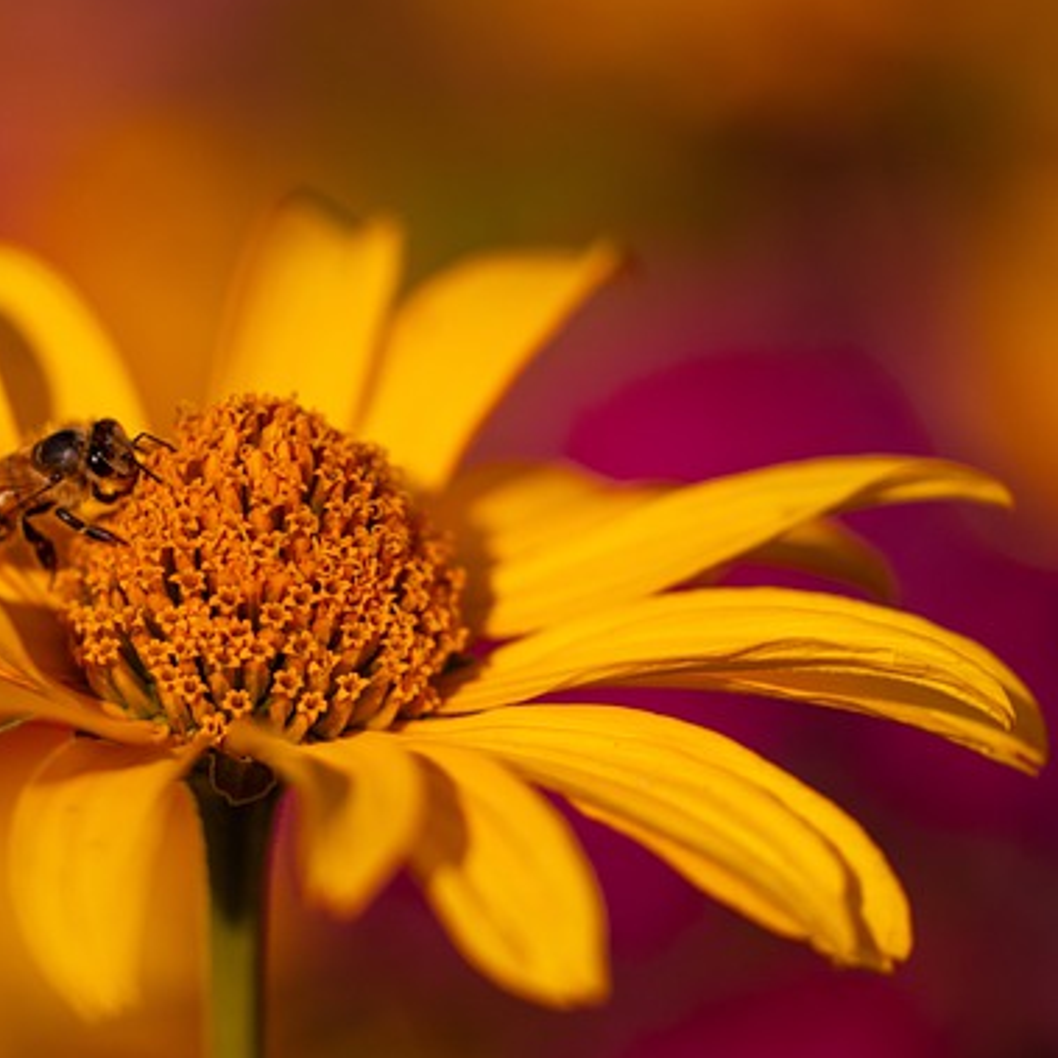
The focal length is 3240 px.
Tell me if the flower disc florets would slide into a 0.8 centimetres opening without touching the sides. no
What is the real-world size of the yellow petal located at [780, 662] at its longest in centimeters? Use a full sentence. Taking its longest dimension, the yellow petal located at [780, 662] measures about 2.5 centimetres.
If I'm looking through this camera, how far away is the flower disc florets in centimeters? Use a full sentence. Judging by eye, the flower disc florets are 15.2 centimetres from the camera.
